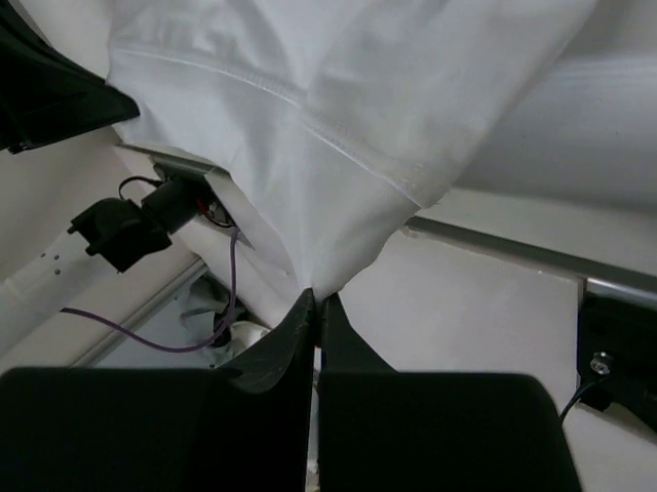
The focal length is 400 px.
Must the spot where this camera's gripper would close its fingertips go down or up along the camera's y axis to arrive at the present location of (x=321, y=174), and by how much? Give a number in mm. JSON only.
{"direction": "up", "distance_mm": 47}

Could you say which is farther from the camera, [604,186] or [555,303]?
[555,303]

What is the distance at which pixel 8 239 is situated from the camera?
0.686 meters

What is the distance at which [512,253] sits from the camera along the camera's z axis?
218 millimetres

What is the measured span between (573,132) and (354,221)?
0.092 metres

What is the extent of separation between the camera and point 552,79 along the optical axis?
0.147 metres

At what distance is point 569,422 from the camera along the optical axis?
0.298 m

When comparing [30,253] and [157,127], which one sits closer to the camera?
[157,127]

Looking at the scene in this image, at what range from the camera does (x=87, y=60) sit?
526mm

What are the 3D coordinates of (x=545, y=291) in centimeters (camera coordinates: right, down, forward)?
(11.5, 2.7, 22.1)

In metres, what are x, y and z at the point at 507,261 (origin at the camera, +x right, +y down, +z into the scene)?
(0.094, 0.010, 0.223)

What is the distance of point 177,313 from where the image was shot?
909mm

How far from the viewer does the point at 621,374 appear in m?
0.218

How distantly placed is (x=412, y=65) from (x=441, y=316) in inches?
8.39

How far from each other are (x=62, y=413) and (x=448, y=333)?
0.325 metres

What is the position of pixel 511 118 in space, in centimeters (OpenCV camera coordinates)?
(7.3, -5.3, 16.8)

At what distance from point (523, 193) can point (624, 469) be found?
0.795 ft

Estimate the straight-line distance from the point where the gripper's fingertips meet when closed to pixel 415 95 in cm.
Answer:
8.5

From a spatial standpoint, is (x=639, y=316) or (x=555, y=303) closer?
(x=639, y=316)

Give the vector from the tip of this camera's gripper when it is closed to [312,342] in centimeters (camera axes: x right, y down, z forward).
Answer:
(0.0, 0.4, -5.6)

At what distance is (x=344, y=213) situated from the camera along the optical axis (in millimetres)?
158

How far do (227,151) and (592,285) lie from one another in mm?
216

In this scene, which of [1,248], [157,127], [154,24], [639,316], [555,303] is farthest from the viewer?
[1,248]

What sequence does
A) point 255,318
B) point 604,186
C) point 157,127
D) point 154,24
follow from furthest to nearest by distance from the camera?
point 255,318, point 157,127, point 154,24, point 604,186

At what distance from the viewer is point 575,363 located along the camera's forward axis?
246 millimetres

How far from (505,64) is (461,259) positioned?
5.30 inches

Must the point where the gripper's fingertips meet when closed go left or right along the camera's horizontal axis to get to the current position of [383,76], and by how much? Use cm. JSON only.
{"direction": "right", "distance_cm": 2.5}
